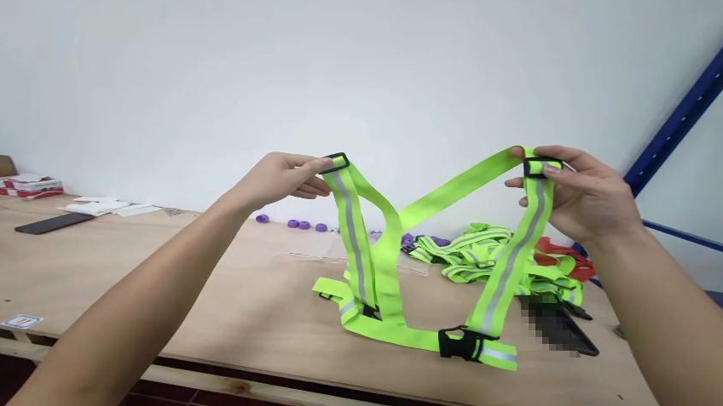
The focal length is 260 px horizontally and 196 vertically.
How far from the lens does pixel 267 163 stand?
0.30 metres

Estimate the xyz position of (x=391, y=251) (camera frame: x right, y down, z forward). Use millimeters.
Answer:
(43, 93, 384)

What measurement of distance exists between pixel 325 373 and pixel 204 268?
0.944 feet

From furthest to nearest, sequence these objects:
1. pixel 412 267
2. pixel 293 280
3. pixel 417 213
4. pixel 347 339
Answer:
pixel 412 267, pixel 293 280, pixel 347 339, pixel 417 213

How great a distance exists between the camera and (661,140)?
0.80 meters

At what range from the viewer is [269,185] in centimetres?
28.9

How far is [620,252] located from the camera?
269 millimetres

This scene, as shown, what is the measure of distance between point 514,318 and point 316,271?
49.0cm

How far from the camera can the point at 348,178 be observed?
1.154ft

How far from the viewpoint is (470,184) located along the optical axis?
1.159ft

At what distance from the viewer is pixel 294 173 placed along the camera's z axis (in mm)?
306

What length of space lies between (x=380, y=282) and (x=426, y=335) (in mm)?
169

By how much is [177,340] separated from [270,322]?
0.446ft

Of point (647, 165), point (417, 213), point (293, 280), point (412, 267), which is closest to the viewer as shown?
point (417, 213)

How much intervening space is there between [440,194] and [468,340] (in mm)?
267

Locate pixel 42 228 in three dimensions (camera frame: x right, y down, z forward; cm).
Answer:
(-87.9, 9.1, 63.2)

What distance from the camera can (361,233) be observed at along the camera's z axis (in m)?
0.38

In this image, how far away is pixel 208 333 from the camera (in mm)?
371

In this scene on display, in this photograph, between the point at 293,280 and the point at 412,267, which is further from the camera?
the point at 412,267

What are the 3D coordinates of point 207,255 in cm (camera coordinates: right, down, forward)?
(-15.2, 6.8, 24.2)

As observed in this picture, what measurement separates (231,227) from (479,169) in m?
0.30

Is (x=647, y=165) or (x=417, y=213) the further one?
(x=647, y=165)

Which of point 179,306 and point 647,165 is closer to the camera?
point 179,306
